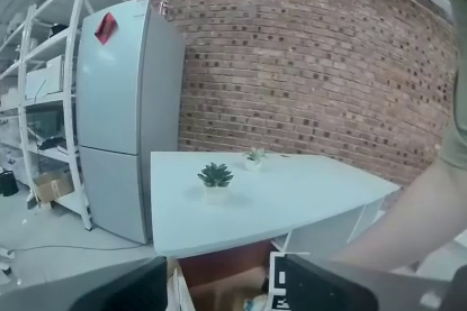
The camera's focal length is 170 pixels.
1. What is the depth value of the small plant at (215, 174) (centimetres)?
about 34.7 centimetres
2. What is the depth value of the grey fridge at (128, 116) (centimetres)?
about 77.9 centimetres
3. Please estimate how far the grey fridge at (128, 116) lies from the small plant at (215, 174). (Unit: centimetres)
about 68.7 centimetres
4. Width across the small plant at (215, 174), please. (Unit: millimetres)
about 62 millimetres
